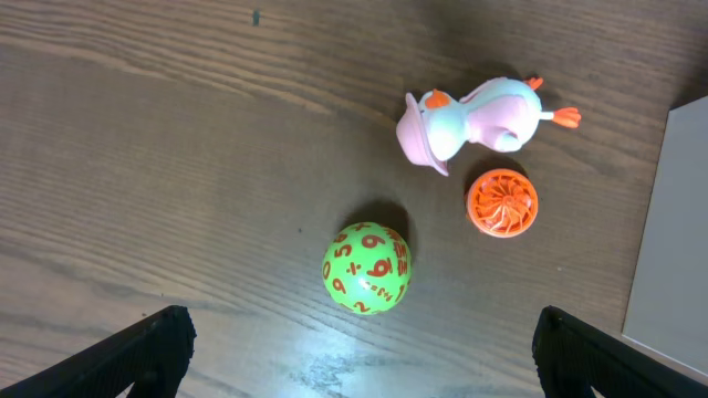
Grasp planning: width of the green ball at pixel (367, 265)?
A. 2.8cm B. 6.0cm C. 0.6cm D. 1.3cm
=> B
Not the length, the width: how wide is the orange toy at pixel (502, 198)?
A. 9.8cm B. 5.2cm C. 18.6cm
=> B
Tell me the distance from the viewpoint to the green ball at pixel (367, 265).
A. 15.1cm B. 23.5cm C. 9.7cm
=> B
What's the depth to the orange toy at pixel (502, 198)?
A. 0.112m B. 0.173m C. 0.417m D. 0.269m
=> D
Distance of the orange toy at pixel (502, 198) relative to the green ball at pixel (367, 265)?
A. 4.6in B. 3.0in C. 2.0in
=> A
